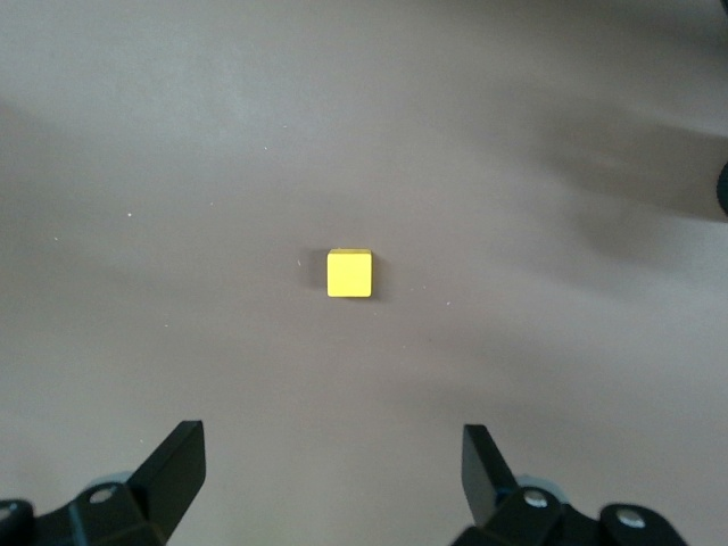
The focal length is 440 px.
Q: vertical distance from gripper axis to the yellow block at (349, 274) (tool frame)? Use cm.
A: up 2.1 centimetres
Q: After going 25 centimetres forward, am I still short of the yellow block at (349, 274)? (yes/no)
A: yes
